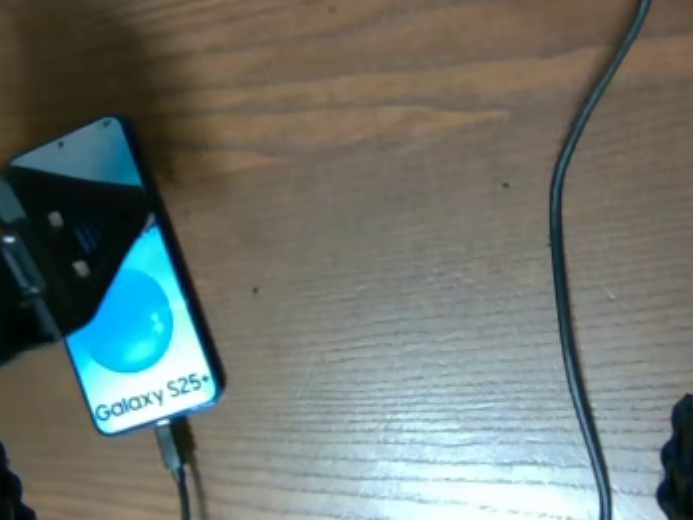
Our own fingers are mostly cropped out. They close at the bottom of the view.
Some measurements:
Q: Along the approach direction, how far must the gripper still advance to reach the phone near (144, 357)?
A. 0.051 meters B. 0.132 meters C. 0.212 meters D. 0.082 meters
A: C.
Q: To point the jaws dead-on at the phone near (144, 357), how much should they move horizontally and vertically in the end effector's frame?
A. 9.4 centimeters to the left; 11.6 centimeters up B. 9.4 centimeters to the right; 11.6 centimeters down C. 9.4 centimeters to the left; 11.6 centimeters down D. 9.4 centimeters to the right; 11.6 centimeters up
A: C.
